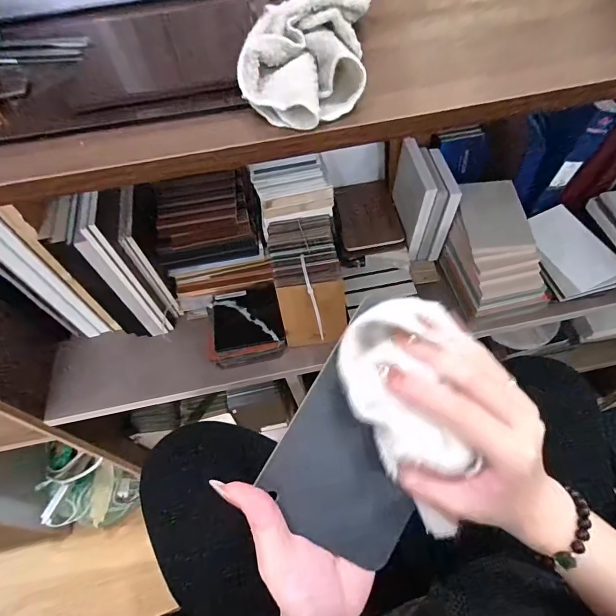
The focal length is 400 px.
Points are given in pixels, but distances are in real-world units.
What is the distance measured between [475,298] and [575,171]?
0.864 feet

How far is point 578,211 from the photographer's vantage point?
636mm

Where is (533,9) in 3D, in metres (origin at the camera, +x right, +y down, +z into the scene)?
(0.214, -0.281, 0.378)

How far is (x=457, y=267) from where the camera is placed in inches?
23.90

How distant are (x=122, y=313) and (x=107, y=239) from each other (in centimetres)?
14.2

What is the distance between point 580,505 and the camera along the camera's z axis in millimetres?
251

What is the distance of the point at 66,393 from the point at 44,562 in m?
0.66

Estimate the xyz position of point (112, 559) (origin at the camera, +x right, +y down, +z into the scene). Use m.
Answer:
(-0.463, 0.604, 0.963)

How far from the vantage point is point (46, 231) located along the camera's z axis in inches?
19.85

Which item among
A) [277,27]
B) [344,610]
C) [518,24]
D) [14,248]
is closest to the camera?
[344,610]

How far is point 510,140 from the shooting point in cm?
58.7

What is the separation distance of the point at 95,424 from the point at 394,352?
743 mm

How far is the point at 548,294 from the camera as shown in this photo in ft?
1.91

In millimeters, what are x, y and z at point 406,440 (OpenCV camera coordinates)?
(55, 74, 215)

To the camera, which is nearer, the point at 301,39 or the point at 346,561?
the point at 346,561

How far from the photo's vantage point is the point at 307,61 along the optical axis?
308 mm

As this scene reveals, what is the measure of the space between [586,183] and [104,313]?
0.78 meters

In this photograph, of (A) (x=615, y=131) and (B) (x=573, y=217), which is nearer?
(A) (x=615, y=131)

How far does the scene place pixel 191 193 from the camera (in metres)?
0.60

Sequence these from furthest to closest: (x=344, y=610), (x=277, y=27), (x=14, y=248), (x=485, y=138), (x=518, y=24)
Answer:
(x=485, y=138) > (x=14, y=248) > (x=518, y=24) > (x=277, y=27) > (x=344, y=610)

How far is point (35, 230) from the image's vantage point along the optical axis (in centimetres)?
50.5

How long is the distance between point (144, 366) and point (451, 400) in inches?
21.42

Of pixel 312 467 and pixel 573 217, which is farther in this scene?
pixel 573 217
